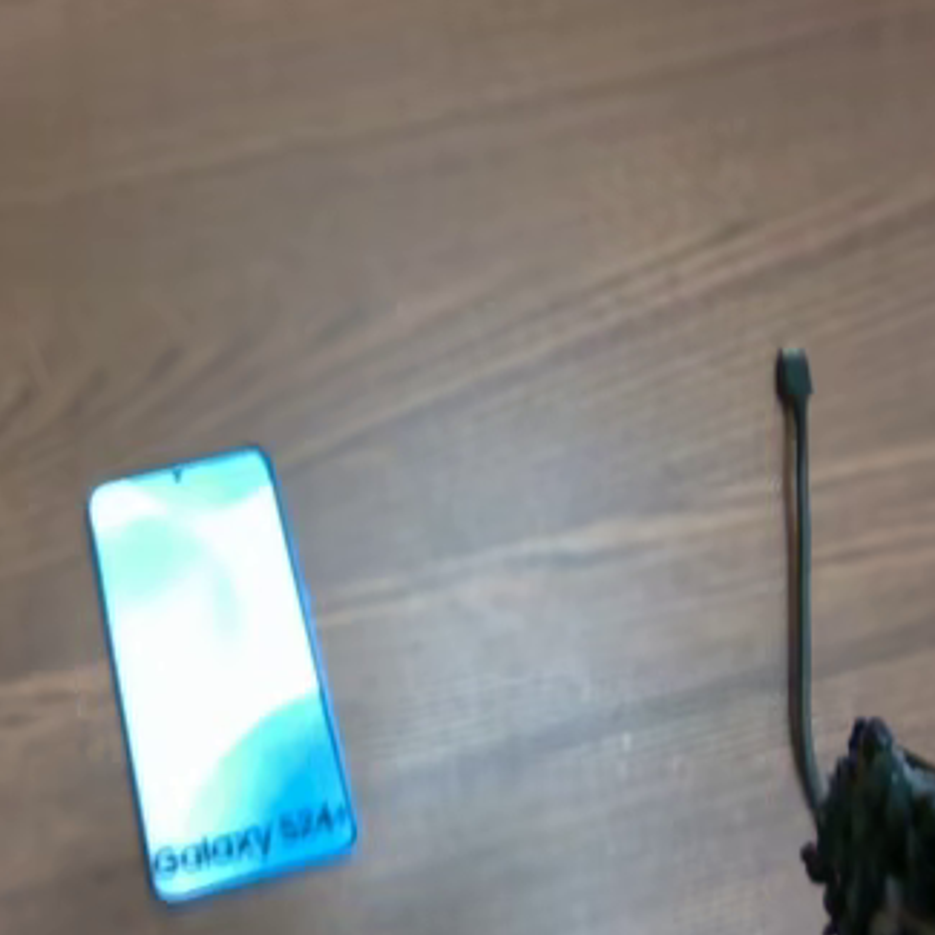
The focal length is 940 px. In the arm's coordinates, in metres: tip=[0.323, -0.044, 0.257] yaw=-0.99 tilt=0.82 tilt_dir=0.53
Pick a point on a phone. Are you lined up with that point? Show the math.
Phone: pixel (208, 622)
Spot straight below the gripper: (358, 797)
Offset right in the image ~ -0.058 m
Offset up in the image ~ 0.062 m
Image right, in the arm's axes = (cos(yaw), sin(yaw)) = (cos(-0.99), sin(-0.99)) = (0.549, -0.836)
Image up, in the arm's axes = (-sin(yaw), cos(yaw)) = (0.836, 0.549)
Move = offset right * image right + offset up * image up = -0.058 * (0.549, -0.836) + 0.062 * (0.836, 0.549) = (0.020, 0.083) m
New position = tip + move = (0.323, -0.044) + (0.020, 0.083) = (0.343, 0.039) m
Distance to move = sqrt(0.020**2 + 0.083**2) = 0.085 m
Lined up (within 0.02 m)? 0.085 >= 0.02, so no
